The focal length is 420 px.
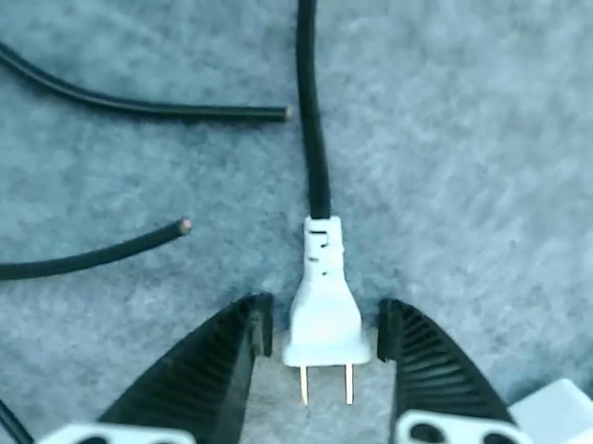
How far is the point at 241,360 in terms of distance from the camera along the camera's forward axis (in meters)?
0.095

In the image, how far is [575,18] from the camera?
0.103 m

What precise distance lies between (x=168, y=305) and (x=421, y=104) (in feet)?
0.282

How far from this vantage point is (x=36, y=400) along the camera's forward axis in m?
0.120

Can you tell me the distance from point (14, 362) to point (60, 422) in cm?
2.3

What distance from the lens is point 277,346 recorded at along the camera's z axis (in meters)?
0.122

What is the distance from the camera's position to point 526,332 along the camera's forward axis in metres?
0.125

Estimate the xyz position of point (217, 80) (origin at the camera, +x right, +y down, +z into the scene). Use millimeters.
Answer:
(-22, -34, 101)

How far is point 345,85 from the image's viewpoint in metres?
0.104

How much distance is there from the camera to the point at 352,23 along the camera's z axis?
100 mm

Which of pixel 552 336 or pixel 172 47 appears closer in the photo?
pixel 172 47

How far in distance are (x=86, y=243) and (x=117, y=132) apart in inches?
1.20

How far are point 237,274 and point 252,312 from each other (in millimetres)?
14

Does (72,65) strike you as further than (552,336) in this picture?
No

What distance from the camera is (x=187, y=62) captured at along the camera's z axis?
10.0 cm

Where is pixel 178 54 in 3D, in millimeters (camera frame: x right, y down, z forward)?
(-31, -40, 99)
